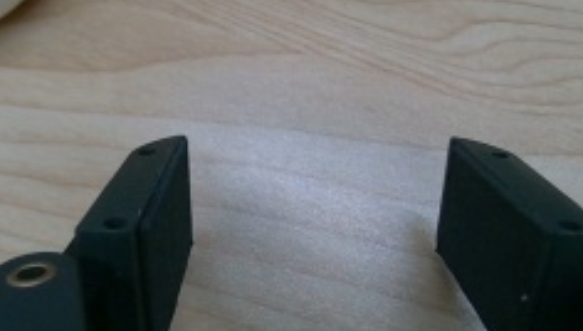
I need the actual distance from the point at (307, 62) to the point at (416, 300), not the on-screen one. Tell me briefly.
Roughly 2.4 inches in a straight line.
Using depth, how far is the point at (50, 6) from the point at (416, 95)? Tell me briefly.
I'd say 3.9 inches.
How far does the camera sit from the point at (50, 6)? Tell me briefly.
Close to 5.6 inches.
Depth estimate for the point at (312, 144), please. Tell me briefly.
Roughly 4.8 inches from the viewpoint.
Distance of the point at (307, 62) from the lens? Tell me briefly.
5.2 inches or so.
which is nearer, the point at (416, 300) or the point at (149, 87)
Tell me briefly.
The point at (416, 300) is nearer the lens.
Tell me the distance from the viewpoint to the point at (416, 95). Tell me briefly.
Looks like 5.1 inches.
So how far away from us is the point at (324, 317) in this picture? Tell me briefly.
It's about 4.2 inches away.
